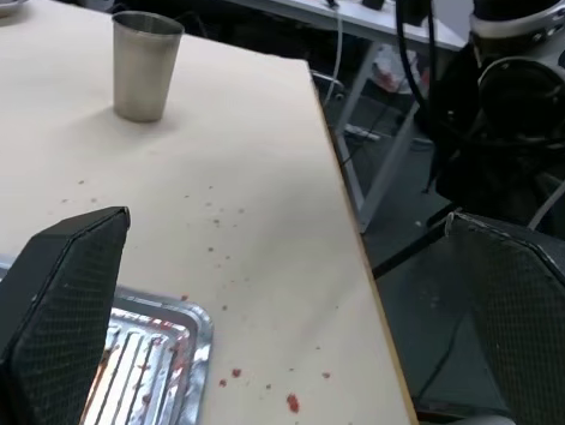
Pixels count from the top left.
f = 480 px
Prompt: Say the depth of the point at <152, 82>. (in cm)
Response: 41.8 cm.

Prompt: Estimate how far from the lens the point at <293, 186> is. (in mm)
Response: 407 mm.

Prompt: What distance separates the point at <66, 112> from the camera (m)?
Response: 0.402 m.

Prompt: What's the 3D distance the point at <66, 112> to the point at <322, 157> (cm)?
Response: 24.1 cm.

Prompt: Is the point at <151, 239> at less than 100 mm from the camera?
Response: No.

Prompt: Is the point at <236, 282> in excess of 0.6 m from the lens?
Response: No.

